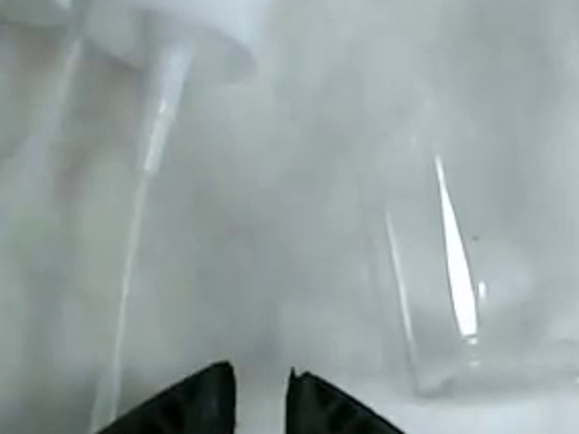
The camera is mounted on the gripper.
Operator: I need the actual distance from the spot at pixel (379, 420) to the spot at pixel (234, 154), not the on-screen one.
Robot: roughly 4.4 centimeters
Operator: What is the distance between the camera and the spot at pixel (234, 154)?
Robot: roughly 13.4 centimeters
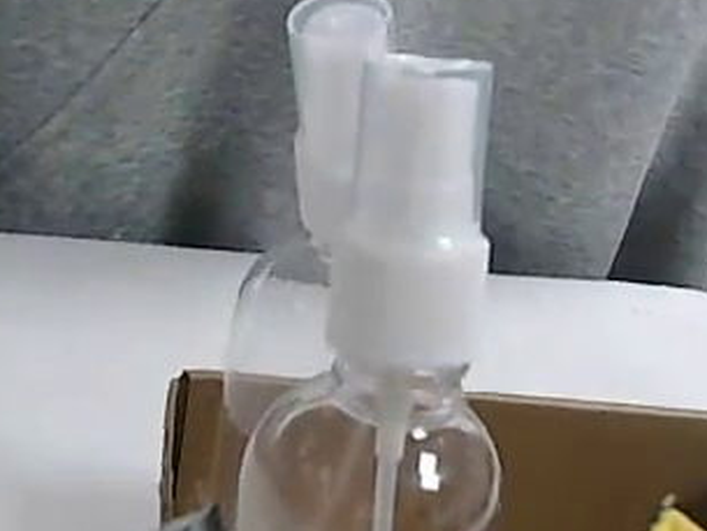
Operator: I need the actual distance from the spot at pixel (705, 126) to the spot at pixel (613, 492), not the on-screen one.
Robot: roughly 24.3 centimeters
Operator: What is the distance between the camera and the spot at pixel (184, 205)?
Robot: roughly 43.2 centimeters
